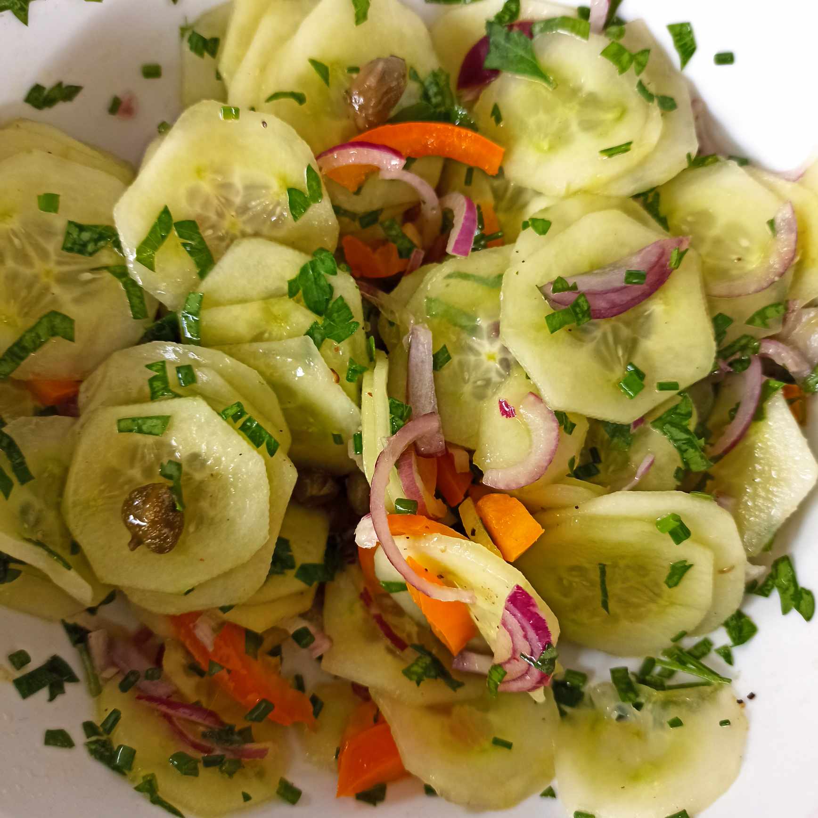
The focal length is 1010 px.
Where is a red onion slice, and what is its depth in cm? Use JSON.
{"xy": [380, 507], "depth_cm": 17.7}
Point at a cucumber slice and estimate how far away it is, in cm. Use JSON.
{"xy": [220, 194], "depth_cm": 19.0}
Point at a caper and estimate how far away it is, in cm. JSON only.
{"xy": [153, 518], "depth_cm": 17.6}
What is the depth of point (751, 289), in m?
0.194
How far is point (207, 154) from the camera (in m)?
0.187
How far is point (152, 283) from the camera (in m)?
0.189
